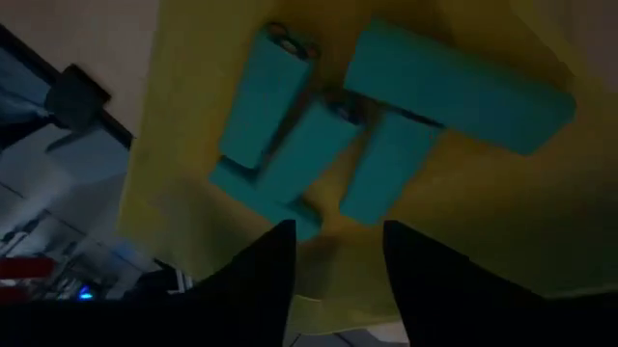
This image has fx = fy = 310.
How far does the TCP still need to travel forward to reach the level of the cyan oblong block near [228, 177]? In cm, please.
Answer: 6.0
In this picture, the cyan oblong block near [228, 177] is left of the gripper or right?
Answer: left
